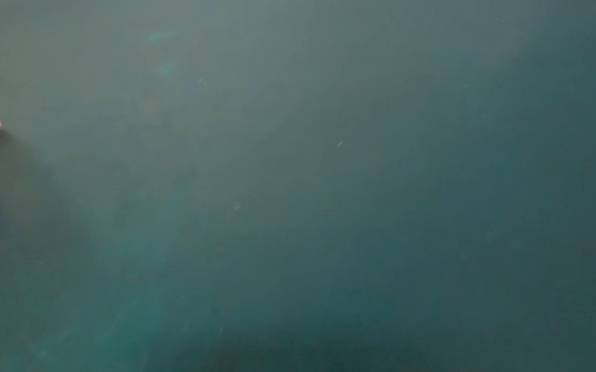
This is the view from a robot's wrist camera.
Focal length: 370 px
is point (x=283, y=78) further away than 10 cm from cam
Yes.
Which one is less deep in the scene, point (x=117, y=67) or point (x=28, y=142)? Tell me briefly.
Looks like point (x=28, y=142).
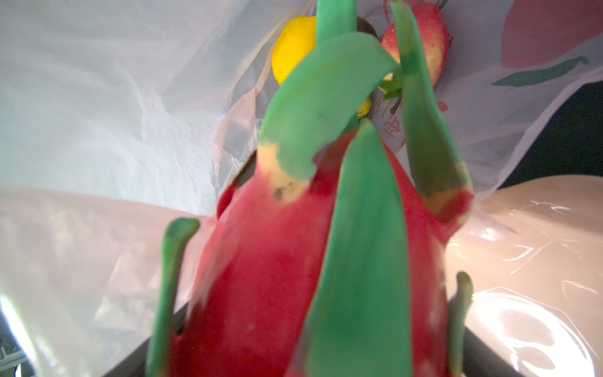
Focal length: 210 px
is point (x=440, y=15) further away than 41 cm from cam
No.
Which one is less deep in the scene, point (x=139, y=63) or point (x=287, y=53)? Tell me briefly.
Looks like point (x=287, y=53).
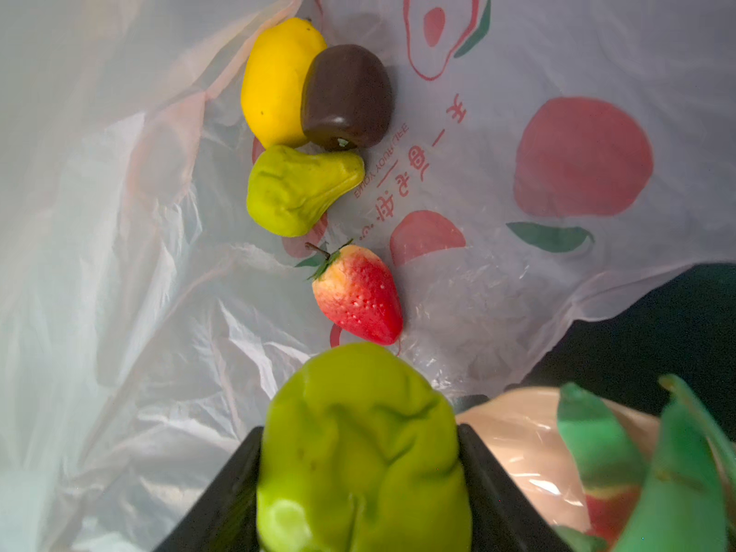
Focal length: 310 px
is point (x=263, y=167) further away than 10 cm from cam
Yes.
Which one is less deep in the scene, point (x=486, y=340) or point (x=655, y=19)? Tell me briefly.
Looks like point (x=655, y=19).
